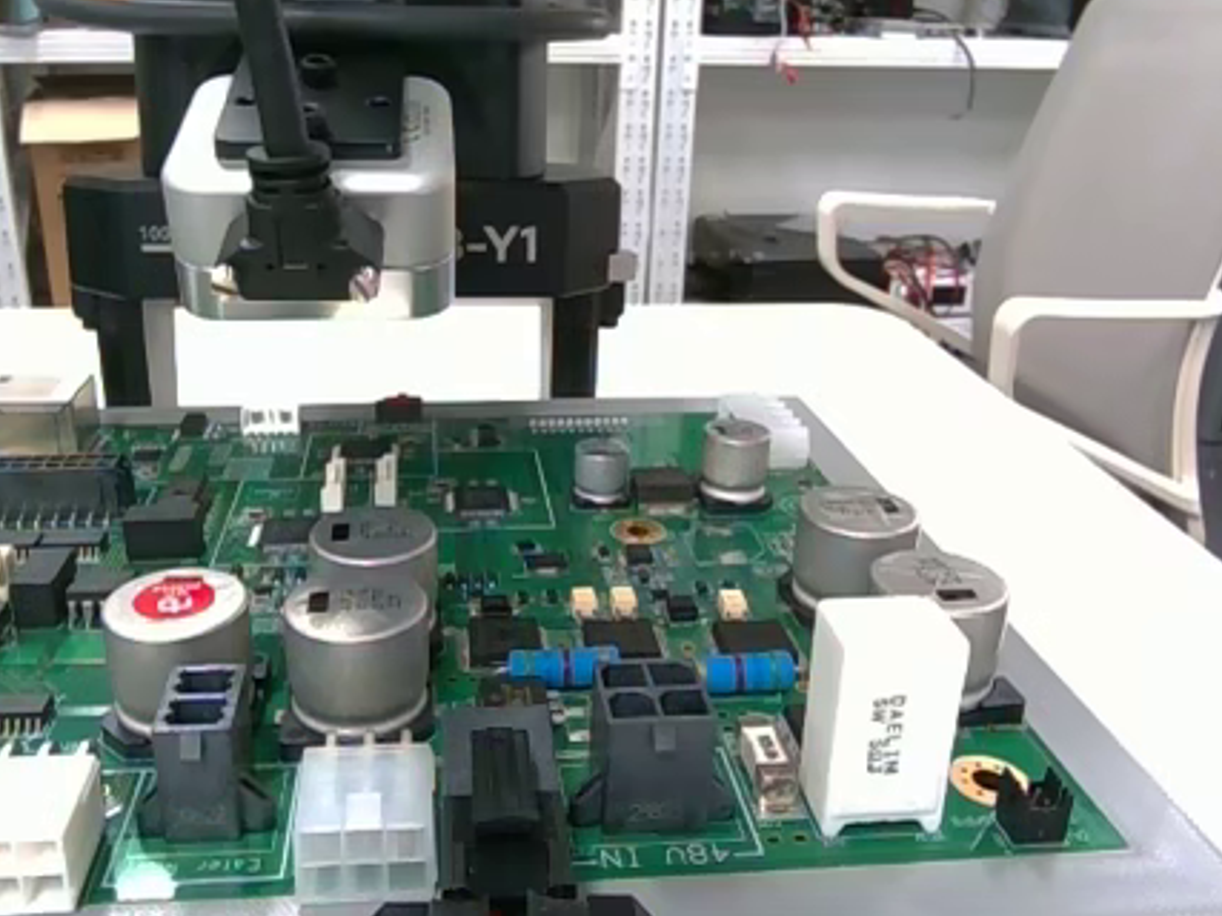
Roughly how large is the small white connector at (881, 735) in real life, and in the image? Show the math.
Actual span: about 2.7 cm
Opposite edges: (874, 818), (895, 599)
Apparent span = sqrt((895 - 874)^2 + (818 - 599)^2) = 220 px
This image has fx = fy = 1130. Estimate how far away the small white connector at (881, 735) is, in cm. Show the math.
Distance = focal length * actual span / apparent span = 1130 * 2.7 / 220 = 13.9 cm
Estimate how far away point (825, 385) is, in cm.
71.0
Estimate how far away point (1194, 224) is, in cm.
104.5
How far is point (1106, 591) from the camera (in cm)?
46.9
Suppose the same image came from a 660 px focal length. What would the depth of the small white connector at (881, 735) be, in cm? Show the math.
Distance = focal length * actual span / apparent span = 660 * 2.7 / 220 = 8.1 cm
